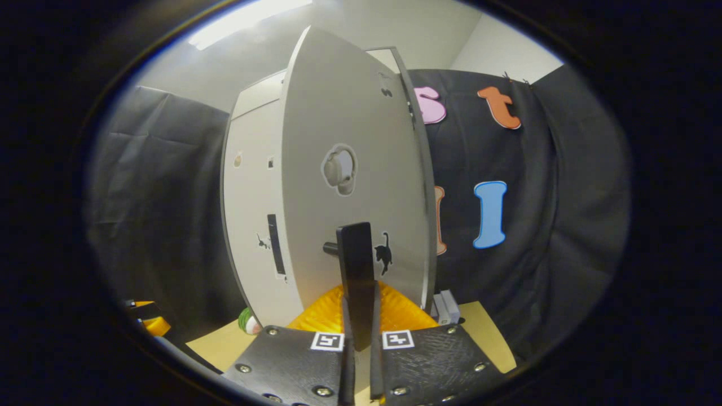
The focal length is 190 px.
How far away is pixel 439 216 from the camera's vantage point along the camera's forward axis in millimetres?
662

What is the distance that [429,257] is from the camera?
0.302 meters

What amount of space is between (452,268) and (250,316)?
89.3cm

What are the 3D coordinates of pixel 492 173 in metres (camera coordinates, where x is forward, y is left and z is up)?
(0.577, -0.526, 0.155)

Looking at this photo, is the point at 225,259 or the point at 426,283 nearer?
the point at 426,283

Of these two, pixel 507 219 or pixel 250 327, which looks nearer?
pixel 250 327

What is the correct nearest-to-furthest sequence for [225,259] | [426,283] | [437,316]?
[426,283], [437,316], [225,259]

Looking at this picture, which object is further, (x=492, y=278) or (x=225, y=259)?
(x=225, y=259)

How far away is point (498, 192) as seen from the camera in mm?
578

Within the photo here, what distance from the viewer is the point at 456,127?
604 mm

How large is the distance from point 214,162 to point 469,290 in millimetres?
1699

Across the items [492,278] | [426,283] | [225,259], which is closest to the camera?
[426,283]

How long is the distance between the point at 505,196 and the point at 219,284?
1669mm

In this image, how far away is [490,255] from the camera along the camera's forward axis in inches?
24.48

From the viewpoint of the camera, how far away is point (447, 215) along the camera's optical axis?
2.145 feet

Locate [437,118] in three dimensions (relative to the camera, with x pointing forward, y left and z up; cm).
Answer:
(62.5, -31.6, 42.1)

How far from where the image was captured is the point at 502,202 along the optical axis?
57.6 cm

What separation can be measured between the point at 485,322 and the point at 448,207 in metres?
0.637

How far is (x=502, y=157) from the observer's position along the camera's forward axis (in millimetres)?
555

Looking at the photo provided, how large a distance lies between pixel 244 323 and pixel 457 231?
97.5 cm

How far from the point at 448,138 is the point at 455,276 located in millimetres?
675

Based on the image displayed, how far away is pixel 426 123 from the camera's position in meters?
0.639

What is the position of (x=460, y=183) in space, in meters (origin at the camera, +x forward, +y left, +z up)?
(0.623, -0.383, 0.105)
